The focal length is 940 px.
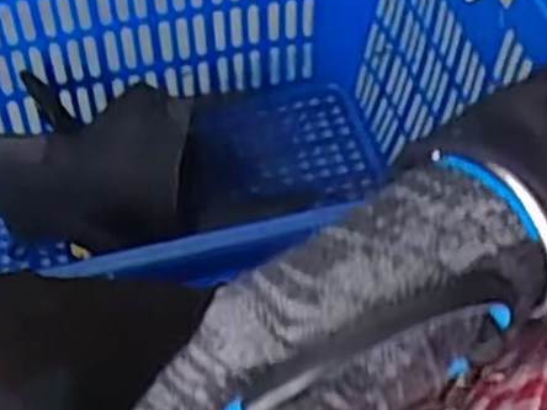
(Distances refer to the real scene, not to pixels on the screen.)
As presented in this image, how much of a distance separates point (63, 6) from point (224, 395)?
80.6cm

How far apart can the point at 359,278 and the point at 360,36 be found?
0.878 m

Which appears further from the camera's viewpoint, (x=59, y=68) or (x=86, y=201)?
(x=59, y=68)

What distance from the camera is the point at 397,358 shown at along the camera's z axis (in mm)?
255

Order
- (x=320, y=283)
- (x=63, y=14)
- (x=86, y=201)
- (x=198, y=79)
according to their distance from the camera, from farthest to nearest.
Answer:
(x=198, y=79)
(x=63, y=14)
(x=86, y=201)
(x=320, y=283)

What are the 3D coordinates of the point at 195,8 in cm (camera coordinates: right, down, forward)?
(-8.8, -22.0, 105.9)

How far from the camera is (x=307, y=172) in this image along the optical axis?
1084mm

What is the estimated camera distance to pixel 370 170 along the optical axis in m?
1.101

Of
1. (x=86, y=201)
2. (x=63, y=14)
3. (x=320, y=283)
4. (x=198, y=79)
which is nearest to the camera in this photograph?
(x=320, y=283)

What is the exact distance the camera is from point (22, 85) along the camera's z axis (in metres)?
1.053

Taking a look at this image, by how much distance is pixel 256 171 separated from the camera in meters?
1.075

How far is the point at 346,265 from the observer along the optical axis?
274mm

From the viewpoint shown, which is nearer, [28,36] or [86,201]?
[86,201]

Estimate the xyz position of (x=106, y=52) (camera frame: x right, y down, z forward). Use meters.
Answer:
(-0.190, -0.174, 1.065)

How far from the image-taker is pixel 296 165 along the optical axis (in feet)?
3.569

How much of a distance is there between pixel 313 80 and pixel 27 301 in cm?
72.4

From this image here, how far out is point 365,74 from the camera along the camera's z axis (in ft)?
3.600

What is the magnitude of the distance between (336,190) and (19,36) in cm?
39.0

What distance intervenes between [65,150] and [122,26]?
18.8 centimetres

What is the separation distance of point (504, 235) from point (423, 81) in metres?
0.713

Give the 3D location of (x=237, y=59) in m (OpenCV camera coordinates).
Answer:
(-0.044, -0.170, 1.117)

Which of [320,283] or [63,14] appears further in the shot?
[63,14]

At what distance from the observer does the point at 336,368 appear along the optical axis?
25.1cm
